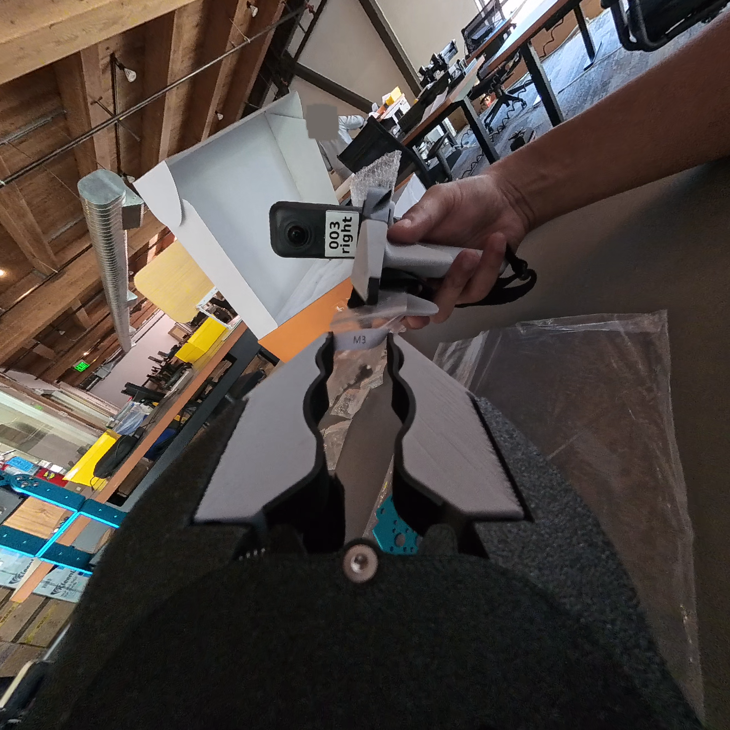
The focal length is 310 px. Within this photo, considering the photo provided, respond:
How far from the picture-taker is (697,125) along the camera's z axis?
200 millimetres

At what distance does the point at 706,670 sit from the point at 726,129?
297mm

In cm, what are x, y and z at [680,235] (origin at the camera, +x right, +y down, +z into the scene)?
(21.5, -8.8, 20.8)

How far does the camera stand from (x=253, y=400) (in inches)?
3.69

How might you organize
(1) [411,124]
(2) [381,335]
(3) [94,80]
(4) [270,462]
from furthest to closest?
(3) [94,80] → (1) [411,124] → (2) [381,335] → (4) [270,462]

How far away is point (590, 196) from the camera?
24.4 cm

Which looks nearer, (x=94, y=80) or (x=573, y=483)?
(x=573, y=483)

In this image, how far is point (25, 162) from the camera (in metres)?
3.48

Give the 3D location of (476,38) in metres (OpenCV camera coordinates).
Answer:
(1.203, -3.506, 3.290)

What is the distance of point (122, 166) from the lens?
4.87 meters

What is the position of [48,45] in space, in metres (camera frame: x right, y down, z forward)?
(-2.147, -2.173, 2.080)

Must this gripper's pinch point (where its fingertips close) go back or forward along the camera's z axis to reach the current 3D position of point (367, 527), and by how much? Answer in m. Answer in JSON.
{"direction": "forward", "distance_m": 0.081}

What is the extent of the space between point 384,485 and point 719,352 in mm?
215

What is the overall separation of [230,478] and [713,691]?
165 millimetres

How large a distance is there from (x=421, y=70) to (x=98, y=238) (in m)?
4.64

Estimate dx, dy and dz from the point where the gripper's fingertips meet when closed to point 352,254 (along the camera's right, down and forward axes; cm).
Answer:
(-1.2, -9.0, 13.7)

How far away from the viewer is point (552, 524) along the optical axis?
0.06 meters

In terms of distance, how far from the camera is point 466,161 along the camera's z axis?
320.8cm

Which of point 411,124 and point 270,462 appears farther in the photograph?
point 411,124

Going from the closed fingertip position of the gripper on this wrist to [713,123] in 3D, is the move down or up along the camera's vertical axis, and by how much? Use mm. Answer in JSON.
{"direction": "up", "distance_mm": 141}

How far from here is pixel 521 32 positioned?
1590 mm

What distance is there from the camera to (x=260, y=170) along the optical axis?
1.874 feet

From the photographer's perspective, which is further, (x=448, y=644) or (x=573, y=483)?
(x=573, y=483)

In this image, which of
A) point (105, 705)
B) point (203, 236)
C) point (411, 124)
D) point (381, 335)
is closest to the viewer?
point (105, 705)

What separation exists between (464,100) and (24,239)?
5.67 meters

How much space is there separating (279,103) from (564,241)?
0.55 meters

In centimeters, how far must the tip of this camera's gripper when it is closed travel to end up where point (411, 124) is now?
305.7
